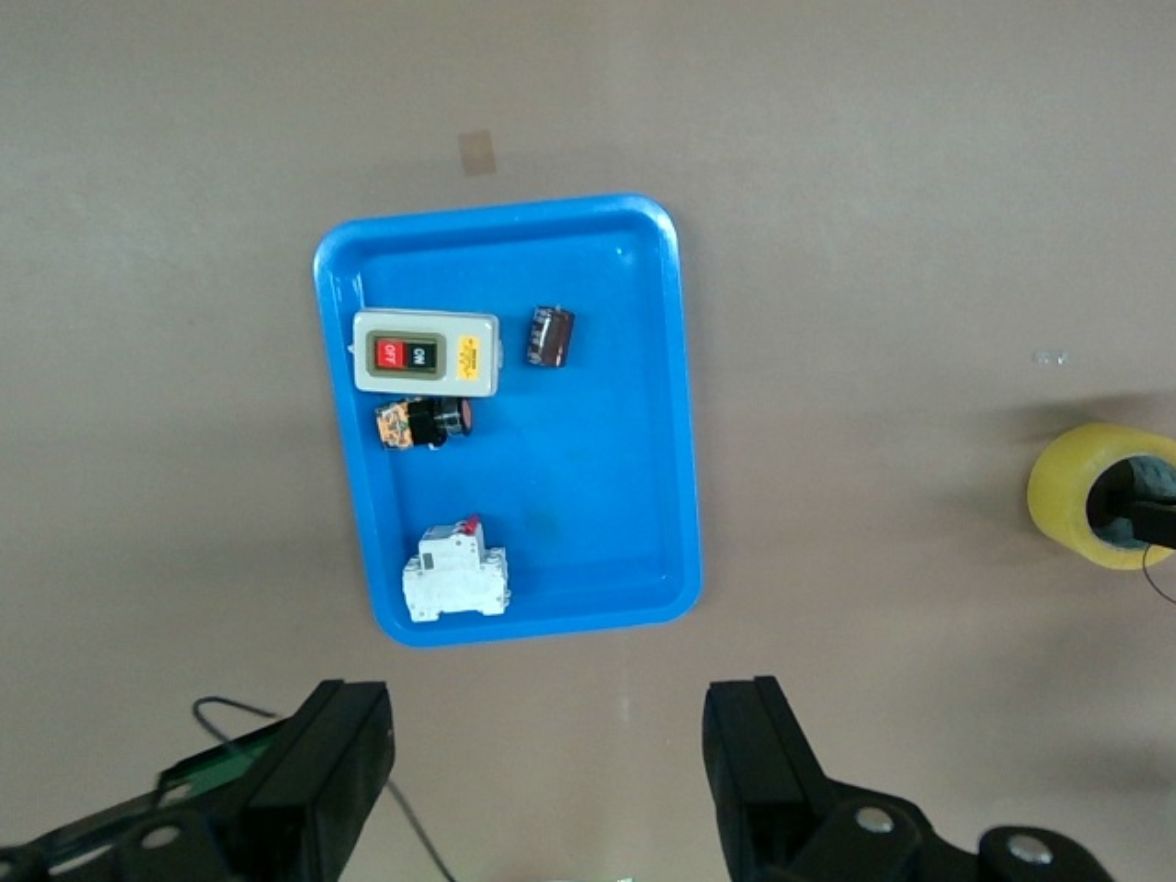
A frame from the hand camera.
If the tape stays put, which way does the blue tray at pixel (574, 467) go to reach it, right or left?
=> right
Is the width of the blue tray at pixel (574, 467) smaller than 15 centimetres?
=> No
